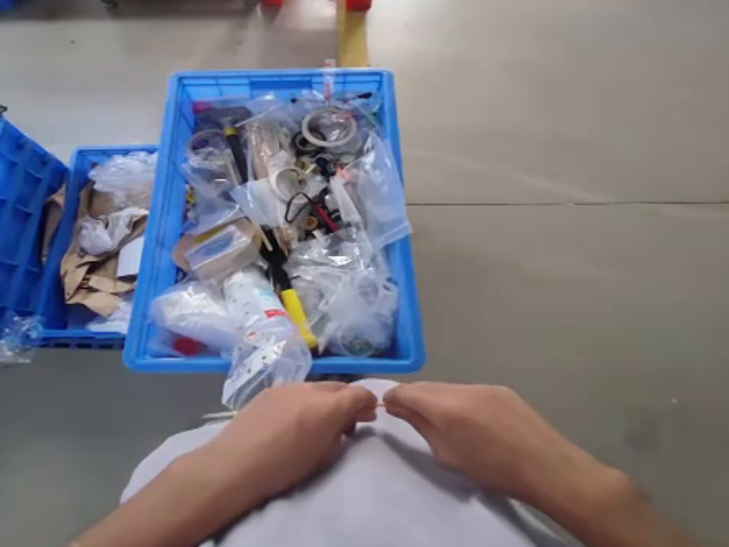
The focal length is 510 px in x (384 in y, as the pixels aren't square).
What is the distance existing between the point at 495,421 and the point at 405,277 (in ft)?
1.270

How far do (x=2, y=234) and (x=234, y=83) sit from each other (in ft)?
2.250

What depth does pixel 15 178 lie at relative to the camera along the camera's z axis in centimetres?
103.6

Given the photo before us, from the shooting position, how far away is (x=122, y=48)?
161.5cm

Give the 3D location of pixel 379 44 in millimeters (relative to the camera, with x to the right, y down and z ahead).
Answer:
(59, -1013, 1582)

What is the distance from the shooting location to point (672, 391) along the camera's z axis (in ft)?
4.841

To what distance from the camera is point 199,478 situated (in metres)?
0.358

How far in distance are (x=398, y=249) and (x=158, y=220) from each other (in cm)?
36.9

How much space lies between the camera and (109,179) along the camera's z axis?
1256 mm

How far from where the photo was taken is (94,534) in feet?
1.125

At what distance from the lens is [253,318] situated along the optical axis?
0.649m

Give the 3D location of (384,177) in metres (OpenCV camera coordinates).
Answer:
(0.031, -0.200, 0.799)

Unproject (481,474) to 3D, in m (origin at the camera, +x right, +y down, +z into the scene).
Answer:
(0.072, 0.167, 0.398)

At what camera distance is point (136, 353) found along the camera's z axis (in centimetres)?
72.3

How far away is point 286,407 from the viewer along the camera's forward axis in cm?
38.9
